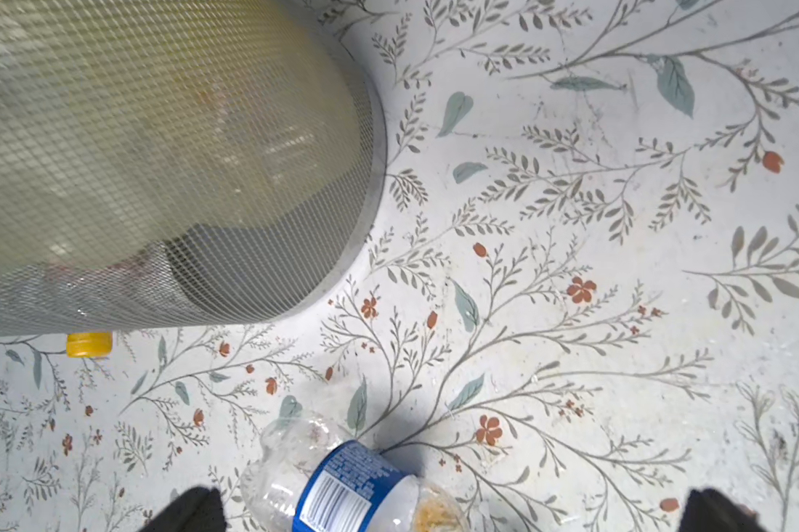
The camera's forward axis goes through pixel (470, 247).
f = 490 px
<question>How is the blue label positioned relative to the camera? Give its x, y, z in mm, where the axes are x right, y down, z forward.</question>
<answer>[-53, 116, 254]</answer>
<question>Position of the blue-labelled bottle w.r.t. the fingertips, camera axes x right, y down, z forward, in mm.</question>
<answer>[-38, 79, 142]</answer>
